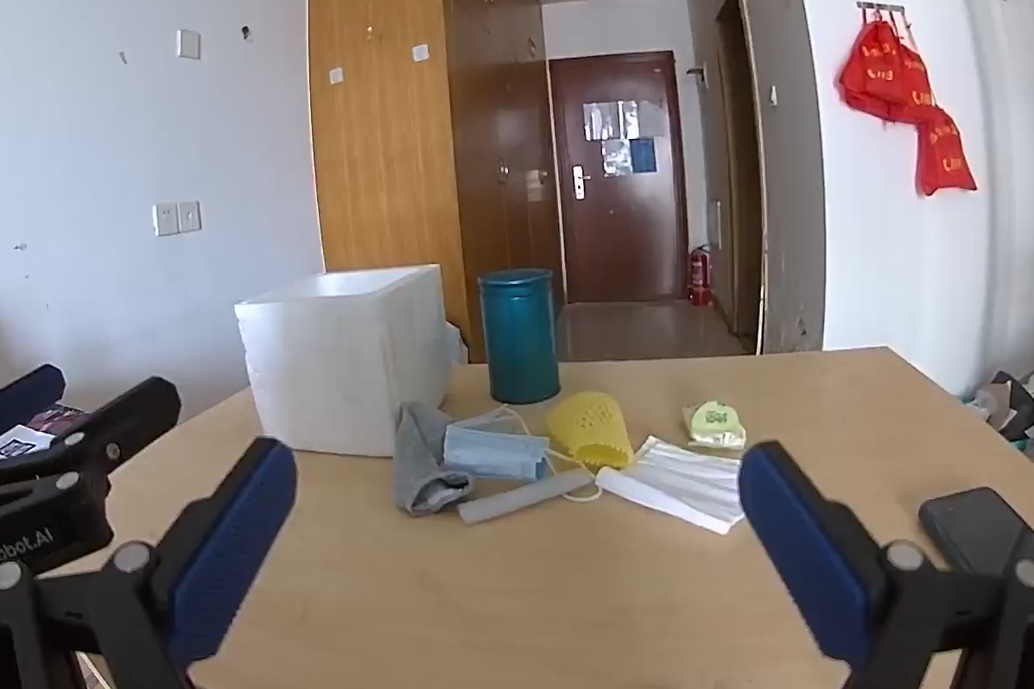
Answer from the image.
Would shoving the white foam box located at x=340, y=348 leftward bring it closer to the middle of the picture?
no
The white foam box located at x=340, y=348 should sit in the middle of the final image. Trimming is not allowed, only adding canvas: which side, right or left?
left
